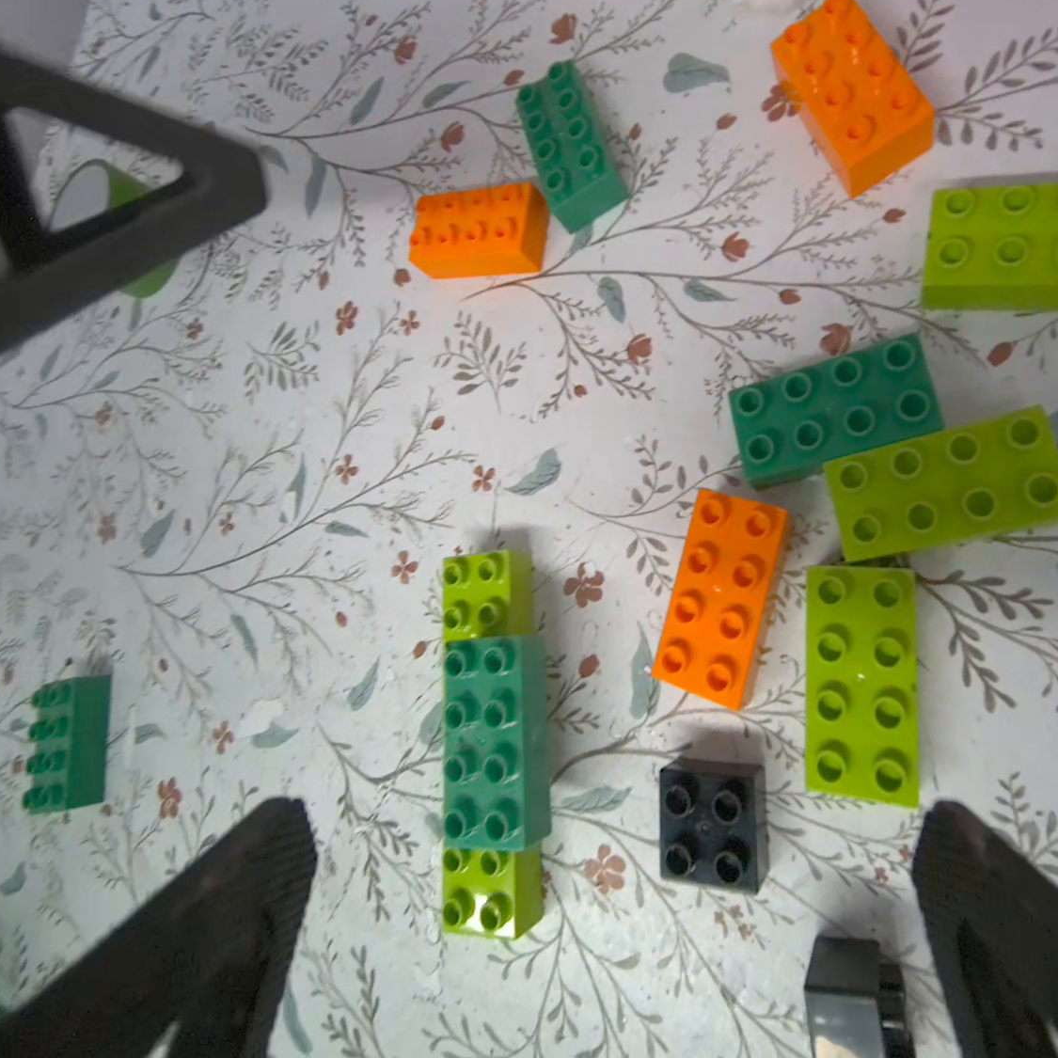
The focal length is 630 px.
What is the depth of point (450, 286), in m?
0.315
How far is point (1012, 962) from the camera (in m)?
0.075
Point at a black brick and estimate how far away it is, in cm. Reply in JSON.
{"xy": [712, 833], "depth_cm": 20.1}
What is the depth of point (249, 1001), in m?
0.083
